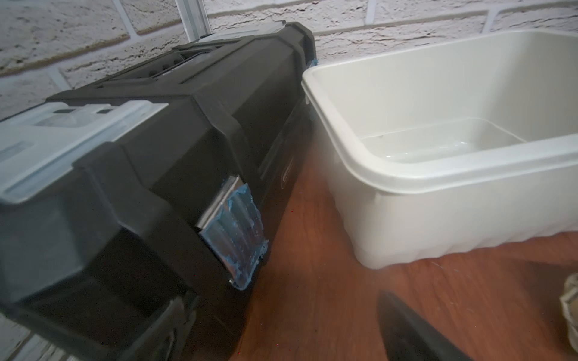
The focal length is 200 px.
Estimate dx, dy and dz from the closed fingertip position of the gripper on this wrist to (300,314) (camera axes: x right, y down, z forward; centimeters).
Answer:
(1.6, 6.6, 10.2)

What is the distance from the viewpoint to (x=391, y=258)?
204 millimetres

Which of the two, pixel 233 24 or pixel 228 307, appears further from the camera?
pixel 233 24

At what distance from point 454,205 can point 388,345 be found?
0.113 metres

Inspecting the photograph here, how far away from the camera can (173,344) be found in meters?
0.084

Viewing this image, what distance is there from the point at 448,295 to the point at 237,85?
10.26 inches

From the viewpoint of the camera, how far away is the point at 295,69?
0.830 ft

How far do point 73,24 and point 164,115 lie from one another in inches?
8.33

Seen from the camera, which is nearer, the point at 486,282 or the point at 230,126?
the point at 230,126

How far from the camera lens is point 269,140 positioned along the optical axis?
19.6cm

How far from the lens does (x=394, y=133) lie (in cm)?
33.0

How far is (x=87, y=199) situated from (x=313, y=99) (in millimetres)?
187

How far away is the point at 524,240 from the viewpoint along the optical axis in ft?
0.697

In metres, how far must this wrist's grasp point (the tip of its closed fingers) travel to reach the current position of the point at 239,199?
0.066

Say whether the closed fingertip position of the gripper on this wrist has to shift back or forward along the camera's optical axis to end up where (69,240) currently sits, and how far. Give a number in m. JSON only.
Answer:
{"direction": "back", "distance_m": 0.024}

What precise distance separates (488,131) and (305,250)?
0.341 meters

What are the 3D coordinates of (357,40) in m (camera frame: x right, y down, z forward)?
(0.133, -0.249, 0.368)

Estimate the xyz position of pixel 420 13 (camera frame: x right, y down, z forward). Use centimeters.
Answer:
(21.8, -26.1, 32.5)

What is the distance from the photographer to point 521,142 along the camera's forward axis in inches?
10.77

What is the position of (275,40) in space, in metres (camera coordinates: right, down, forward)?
(-0.010, -0.159, 0.235)

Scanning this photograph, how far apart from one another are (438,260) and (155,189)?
0.267 m

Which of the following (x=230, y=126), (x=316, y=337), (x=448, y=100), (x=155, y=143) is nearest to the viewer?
(x=155, y=143)

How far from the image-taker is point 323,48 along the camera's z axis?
1.273ft

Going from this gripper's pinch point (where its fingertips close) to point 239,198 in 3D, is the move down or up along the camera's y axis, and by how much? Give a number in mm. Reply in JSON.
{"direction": "up", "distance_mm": 43}

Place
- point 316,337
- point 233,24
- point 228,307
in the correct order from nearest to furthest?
point 228,307 < point 316,337 < point 233,24

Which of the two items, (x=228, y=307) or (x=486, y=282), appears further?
(x=486, y=282)

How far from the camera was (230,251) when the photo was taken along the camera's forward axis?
0.129 meters
